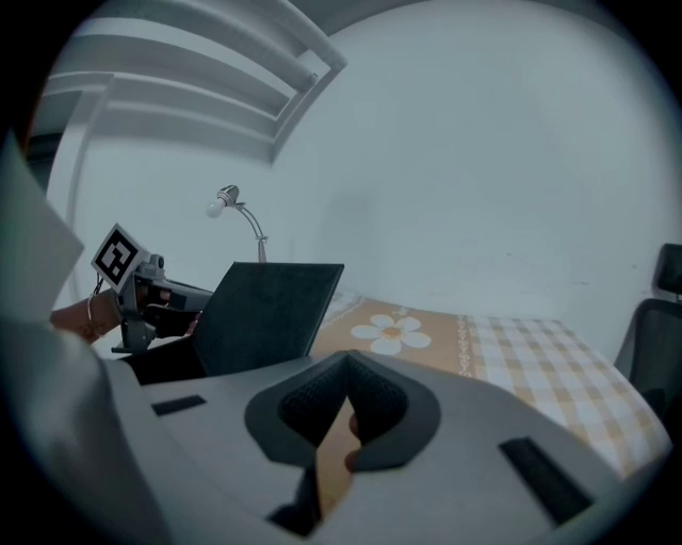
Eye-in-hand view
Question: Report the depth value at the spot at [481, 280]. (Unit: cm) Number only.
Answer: 37

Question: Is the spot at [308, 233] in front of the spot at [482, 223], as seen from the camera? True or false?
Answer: false

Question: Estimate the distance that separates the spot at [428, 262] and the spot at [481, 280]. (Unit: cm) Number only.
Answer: 16

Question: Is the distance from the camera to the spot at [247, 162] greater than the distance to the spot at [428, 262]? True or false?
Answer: true

